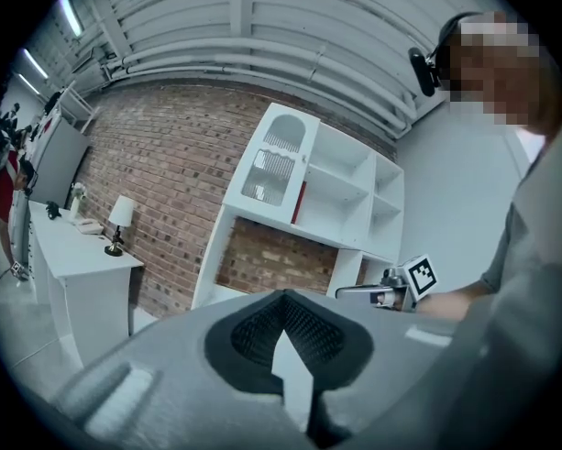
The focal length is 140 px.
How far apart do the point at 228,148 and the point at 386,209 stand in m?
1.181

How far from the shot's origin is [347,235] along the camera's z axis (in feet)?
2.587

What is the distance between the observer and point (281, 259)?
884 mm

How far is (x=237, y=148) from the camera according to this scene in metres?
0.921

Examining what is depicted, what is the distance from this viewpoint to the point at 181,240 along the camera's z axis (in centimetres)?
80.2

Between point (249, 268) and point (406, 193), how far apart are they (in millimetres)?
1501

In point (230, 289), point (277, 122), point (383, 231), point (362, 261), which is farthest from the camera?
point (362, 261)

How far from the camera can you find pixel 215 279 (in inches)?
31.94

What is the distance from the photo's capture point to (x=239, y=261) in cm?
84.5

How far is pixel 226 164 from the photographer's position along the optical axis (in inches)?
35.30

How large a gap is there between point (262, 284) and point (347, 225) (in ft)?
2.168

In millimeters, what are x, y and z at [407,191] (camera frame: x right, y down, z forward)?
(1188, -321, 1005)

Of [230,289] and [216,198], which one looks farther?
[216,198]

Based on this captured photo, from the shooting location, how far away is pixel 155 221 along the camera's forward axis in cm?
78.1

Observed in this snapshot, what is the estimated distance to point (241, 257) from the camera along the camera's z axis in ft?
2.786

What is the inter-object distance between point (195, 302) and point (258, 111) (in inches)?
55.56

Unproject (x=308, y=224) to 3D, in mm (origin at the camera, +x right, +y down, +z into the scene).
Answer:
(174, -6, 864)

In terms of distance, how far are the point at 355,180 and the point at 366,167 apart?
0.394ft

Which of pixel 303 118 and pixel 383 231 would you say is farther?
pixel 383 231

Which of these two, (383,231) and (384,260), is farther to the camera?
(383,231)

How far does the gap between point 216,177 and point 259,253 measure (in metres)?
0.594

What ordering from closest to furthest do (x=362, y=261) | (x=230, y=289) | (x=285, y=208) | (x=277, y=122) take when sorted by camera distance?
(x=285, y=208), (x=277, y=122), (x=230, y=289), (x=362, y=261)

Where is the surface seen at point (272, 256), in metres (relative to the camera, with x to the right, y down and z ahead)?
(-0.054, 0.202, 0.879)
